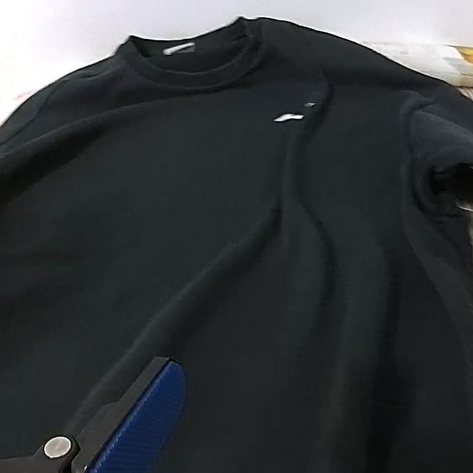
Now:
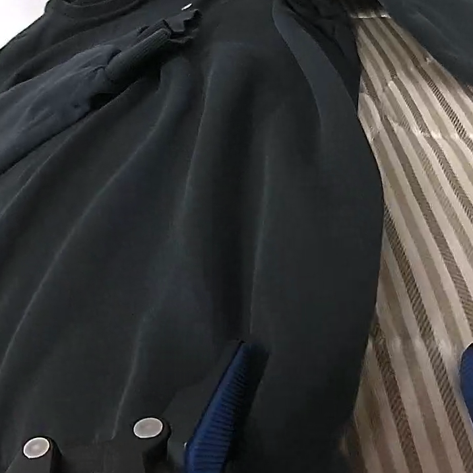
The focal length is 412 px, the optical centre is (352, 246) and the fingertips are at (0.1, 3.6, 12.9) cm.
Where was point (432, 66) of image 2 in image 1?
out of view
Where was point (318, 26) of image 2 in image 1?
[441, 224]
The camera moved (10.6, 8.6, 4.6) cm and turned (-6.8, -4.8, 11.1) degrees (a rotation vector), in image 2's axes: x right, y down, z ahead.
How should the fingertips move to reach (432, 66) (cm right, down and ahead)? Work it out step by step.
Same point in image 1: out of view, so can't triangulate
Depth ≈ 22.4 cm
Right of the camera ≈ 4.7 cm
Down from the camera ≈ -10.6 cm
Offset = (right, down, depth) - fingertips = (4.7, -10.6, 22.4) - (0.1, 3.6, 12.9) = (4.6, -14.2, 9.5) cm
Would the fingertips close on that exact spot? no
